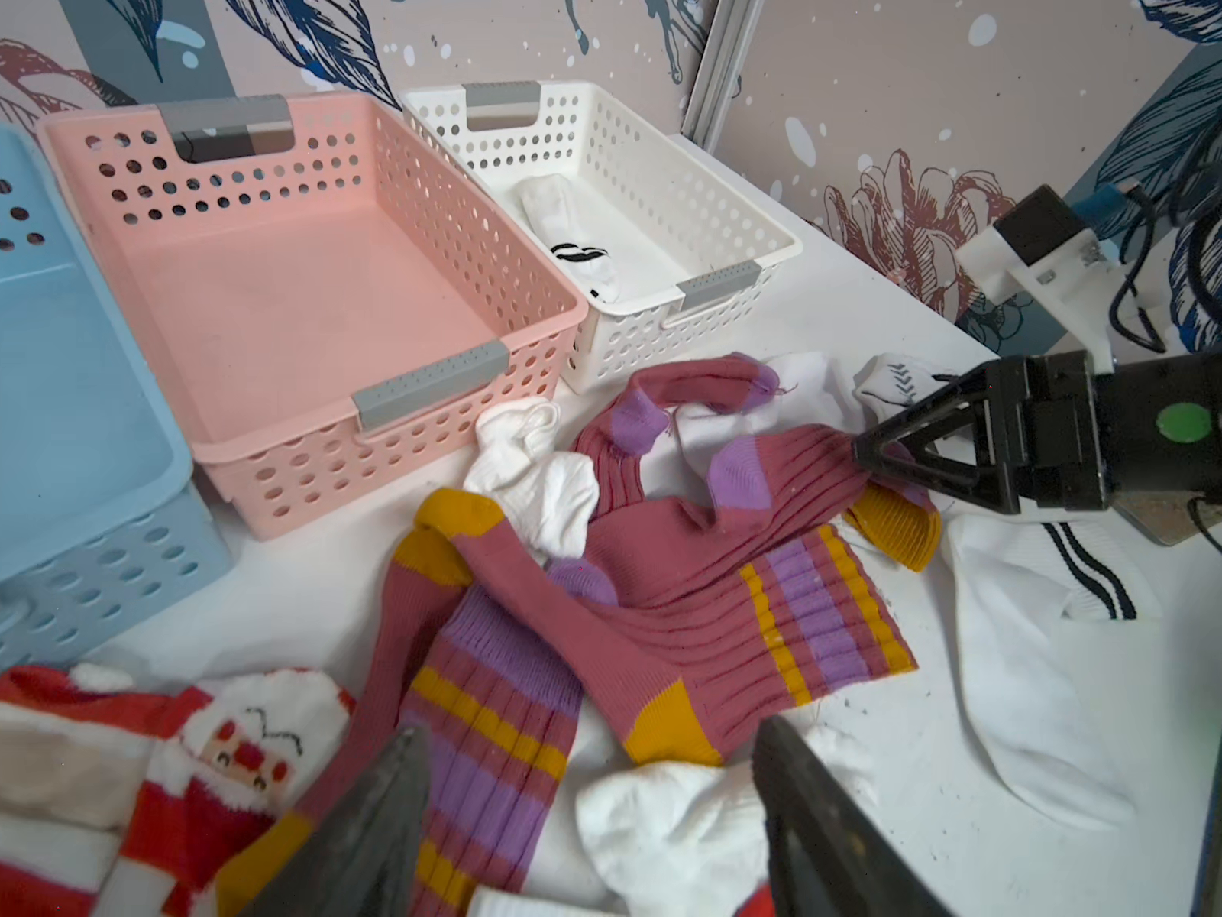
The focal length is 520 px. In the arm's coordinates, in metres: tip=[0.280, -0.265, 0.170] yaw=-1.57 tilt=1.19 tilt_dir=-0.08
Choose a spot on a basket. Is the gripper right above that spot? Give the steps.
Basket: at (341, 303)
Going straight down, the gripper lands at: (513, 841)
Offset right in the image ≈ -0.155 m
Offset up in the image ≈ 0.300 m
Image right, in the arm's axes = (cos(yaw), sin(yaw)) = (cos(-1.57), sin(-1.57)) = (0.001, -1.000)
Image up, in the arm's axes = (-sin(yaw), cos(yaw)) = (1.000, 0.001)
Move = offset right · image right + offset up · image up = -0.155 · (0.001, -1.000) + 0.300 · (1.000, 0.001) = (0.300, 0.155) m
New position = tip + move = (0.280, -0.265) + (0.300, 0.155) = (0.580, -0.110) m
Length of the move = √(0.300² + 0.155²) = 0.338 m
Lined up (within 0.02 m)? 0.338 ≥ 0.02, so no
